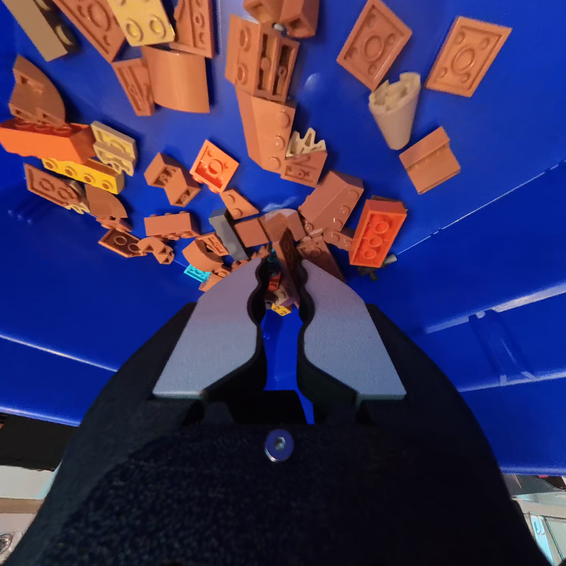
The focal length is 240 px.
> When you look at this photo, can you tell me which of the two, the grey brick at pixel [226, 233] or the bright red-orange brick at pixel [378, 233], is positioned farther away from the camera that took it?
the grey brick
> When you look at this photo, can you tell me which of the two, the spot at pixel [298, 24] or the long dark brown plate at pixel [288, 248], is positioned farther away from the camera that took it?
the long dark brown plate at pixel [288, 248]
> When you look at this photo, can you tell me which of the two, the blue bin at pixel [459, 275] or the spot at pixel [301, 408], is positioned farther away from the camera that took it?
the blue bin at pixel [459, 275]
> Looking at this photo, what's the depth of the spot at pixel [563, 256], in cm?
8.4cm
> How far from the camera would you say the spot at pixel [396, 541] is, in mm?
38mm
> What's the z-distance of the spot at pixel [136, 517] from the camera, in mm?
40mm
